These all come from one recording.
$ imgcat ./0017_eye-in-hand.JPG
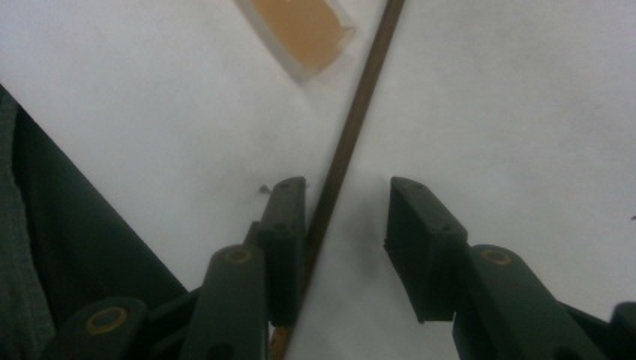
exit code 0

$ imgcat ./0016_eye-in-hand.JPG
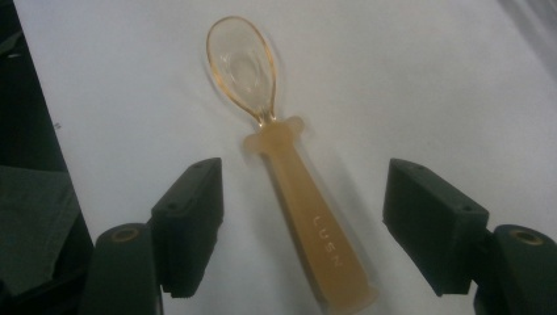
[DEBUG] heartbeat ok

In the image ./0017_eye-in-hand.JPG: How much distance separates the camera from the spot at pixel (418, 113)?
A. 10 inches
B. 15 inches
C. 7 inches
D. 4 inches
D. 4 inches
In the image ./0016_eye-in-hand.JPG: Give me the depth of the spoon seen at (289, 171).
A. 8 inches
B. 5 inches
B. 5 inches
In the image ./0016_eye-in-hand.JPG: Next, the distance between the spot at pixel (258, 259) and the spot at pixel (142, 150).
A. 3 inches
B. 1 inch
A. 3 inches
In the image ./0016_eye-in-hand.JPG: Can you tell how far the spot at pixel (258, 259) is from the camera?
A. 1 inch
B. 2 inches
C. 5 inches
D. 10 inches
C. 5 inches
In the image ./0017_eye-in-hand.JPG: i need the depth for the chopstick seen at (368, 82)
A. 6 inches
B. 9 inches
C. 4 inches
C. 4 inches
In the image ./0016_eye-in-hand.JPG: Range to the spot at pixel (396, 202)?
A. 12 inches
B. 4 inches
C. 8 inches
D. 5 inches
B. 4 inches
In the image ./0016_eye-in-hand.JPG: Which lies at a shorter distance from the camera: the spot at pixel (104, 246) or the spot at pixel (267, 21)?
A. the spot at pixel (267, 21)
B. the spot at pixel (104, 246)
B. the spot at pixel (104, 246)
